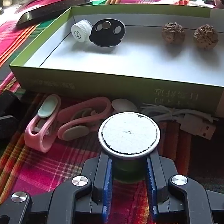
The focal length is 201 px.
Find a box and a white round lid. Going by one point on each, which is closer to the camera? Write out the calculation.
Box: at (127, 81), depth ~ 15.1 cm
White round lid: at (128, 133), depth ~ 10.8 cm
Depths: 10.8 < 15.1
Answer: white round lid
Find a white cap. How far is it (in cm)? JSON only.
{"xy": [81, 31], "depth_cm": 24.3}
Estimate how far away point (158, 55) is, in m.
0.22
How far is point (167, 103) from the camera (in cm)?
15.5
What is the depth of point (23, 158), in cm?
15.0
